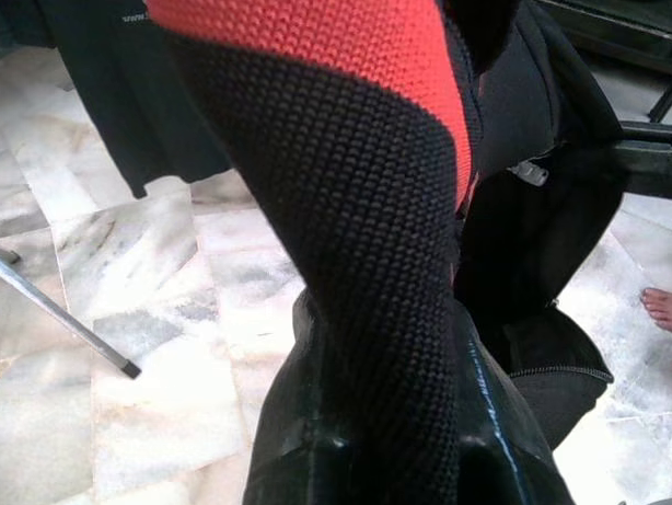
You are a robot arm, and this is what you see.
Q1. I need to know which is nearer the camera, pixel (x=277, y=8) or pixel (x=604, y=469).
A1. pixel (x=277, y=8)

Q2. Report the depth value at pixel (x=622, y=362). Report lengths in centimeters.
A2. 87.6

Q3. From this vantage point, how far off is pixel (x=391, y=343), in centimeters?
A3. 5.5

Q4. Tell me the distance between pixel (x=622, y=362) and pixel (x=292, y=34). Report lengths in centimeters.
A4. 103.1

Q5. As seen in the photo, which lies farther from the camera: pixel (x=292, y=34) or pixel (x=219, y=450)?
A5. pixel (x=219, y=450)

Q6. From where this photo was taken, how far away is pixel (x=127, y=360), in centimeters?
A6. 86.9

Q7. How far is pixel (x=604, y=469) to pixel (x=277, y=8), in centimeters?
A7. 95.1

Q8. I want to know how far pixel (x=219, y=450) is from pixel (x=127, y=360). Report lengths in centimeters.
A8. 25.4

